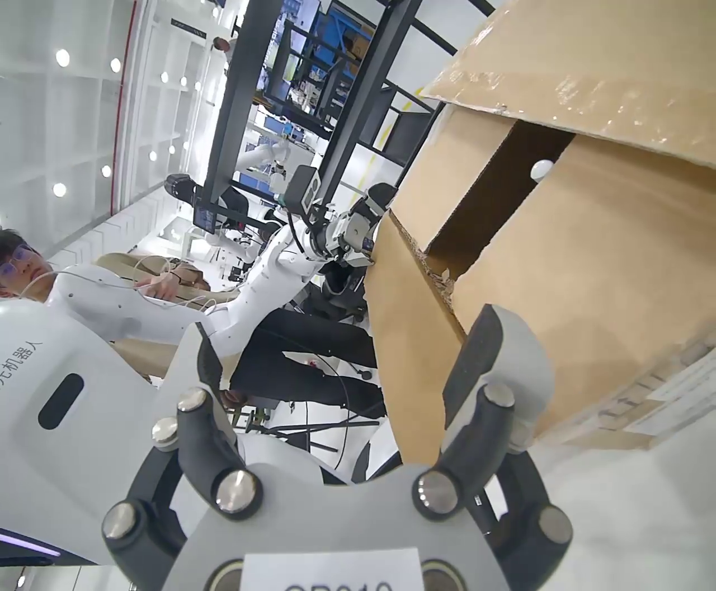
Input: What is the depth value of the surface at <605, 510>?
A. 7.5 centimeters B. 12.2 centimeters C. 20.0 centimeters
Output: C. 20.0 centimeters
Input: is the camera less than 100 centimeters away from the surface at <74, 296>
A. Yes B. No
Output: A. Yes
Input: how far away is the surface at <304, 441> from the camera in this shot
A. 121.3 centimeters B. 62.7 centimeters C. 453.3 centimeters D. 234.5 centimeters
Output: A. 121.3 centimeters
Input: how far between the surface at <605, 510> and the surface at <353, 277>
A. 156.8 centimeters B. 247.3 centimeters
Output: A. 156.8 centimeters
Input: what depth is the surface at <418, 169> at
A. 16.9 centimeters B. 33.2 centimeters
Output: B. 33.2 centimeters
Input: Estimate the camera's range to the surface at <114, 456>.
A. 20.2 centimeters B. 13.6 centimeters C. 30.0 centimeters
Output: C. 30.0 centimeters
